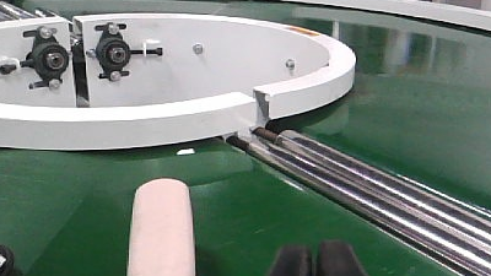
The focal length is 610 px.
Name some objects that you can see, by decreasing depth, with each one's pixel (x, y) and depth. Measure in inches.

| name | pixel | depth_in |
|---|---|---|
| black mechanical part | [113, 53] | 42.8 |
| black mechanical part | [48, 58] | 39.5 |

